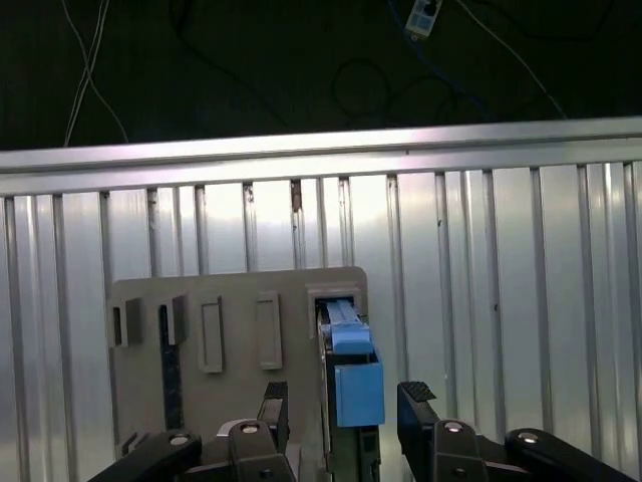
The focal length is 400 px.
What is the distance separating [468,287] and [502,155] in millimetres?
114

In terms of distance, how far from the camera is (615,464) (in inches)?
12.91

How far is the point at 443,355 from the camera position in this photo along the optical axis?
1.083 ft

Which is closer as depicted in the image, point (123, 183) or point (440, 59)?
point (123, 183)

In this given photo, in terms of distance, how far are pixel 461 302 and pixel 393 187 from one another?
0.367 feet

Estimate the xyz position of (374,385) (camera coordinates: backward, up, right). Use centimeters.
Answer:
(-17.0, -6.0, 2.4)

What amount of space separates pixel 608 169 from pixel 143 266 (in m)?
0.396

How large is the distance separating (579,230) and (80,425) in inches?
17.62

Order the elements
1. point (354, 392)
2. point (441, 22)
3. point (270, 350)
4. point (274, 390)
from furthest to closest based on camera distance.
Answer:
point (441, 22)
point (270, 350)
point (354, 392)
point (274, 390)

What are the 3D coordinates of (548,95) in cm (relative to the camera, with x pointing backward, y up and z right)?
(-116.4, 44.1, 67.8)

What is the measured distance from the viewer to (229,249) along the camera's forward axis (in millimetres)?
329

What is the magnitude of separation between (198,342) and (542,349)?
28.2 centimetres

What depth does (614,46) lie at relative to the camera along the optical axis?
1164 millimetres

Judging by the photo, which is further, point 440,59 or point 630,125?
point 440,59

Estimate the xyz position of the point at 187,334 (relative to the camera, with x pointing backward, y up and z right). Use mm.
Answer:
(-320, -72, -106)

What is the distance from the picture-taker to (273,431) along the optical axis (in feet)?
0.377

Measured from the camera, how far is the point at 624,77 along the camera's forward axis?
116.5 cm

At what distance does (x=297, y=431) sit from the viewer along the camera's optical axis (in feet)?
1.049

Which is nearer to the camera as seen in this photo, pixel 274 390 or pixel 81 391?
pixel 274 390

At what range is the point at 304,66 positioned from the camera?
1159 mm

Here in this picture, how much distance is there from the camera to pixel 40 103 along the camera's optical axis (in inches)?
46.43

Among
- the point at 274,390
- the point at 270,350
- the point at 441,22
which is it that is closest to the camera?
the point at 274,390

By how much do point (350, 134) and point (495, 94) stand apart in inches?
40.54
